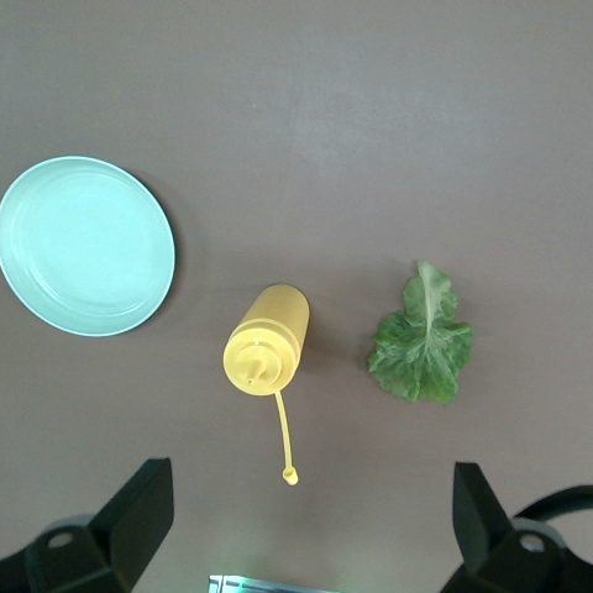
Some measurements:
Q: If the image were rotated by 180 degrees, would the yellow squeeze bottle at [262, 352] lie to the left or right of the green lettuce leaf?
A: Right.
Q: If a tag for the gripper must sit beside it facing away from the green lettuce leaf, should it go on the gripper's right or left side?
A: Left.
